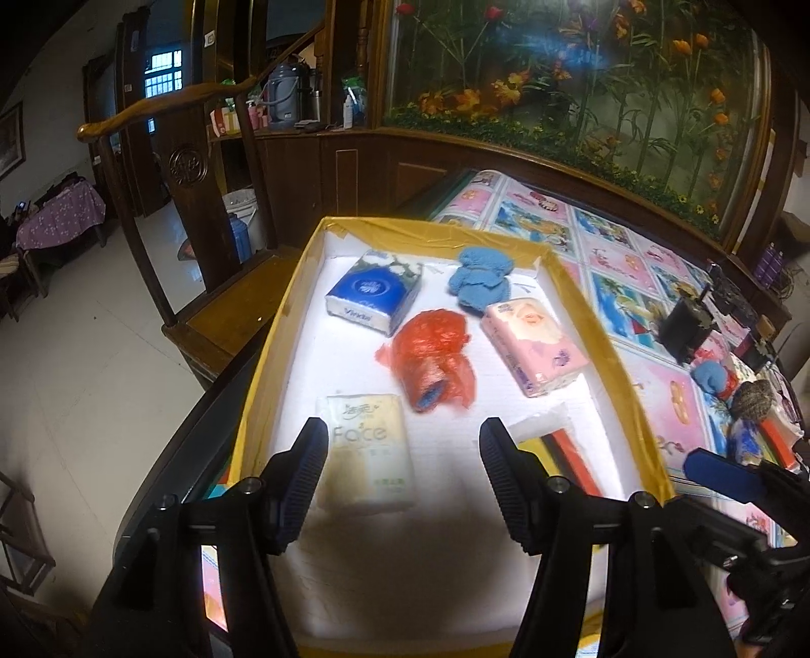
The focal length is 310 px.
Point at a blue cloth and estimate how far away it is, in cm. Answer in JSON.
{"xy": [479, 279], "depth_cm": 24.5}
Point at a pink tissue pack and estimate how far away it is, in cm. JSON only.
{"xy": [532, 339], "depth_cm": 21.1}
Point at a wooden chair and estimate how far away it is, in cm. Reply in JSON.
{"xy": [203, 218], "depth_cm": 56.2}
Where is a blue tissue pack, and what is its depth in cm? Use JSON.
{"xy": [375, 294], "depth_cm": 22.3}
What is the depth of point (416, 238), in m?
0.29
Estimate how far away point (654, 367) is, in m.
0.25
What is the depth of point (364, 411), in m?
0.17
